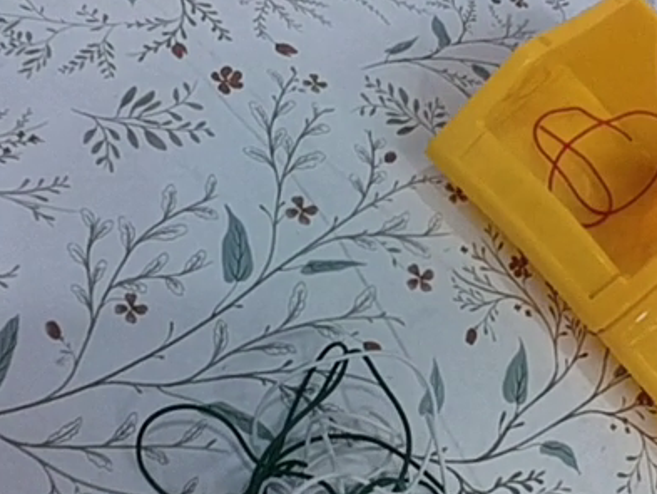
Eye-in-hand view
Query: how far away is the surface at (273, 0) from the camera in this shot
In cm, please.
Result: 31
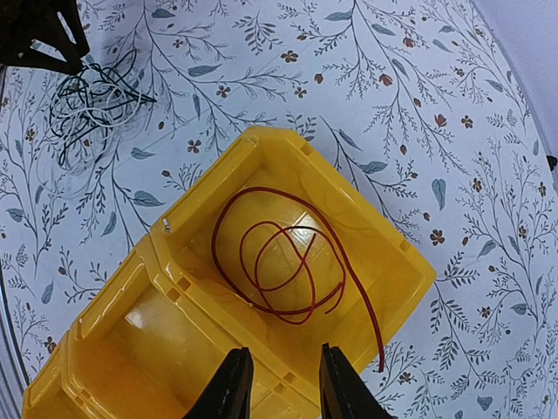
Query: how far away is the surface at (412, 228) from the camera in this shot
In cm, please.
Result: 26
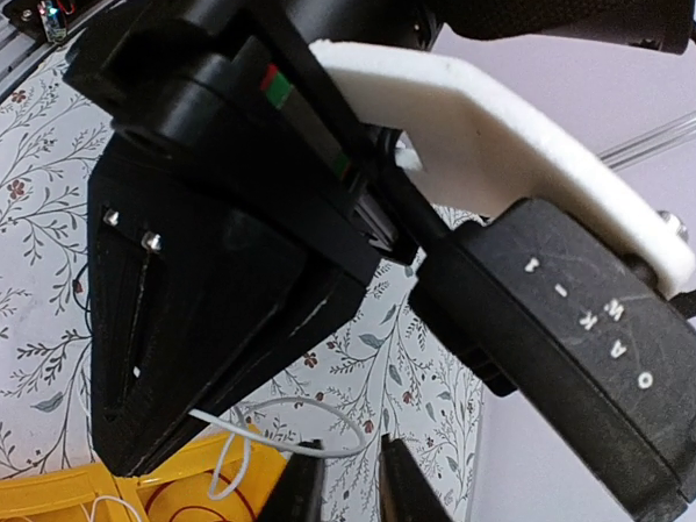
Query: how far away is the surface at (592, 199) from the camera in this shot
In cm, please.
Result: 4
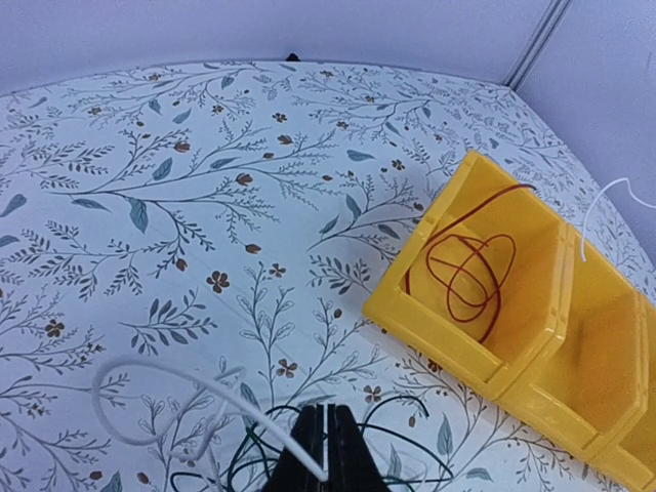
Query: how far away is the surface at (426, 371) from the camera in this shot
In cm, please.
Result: 25
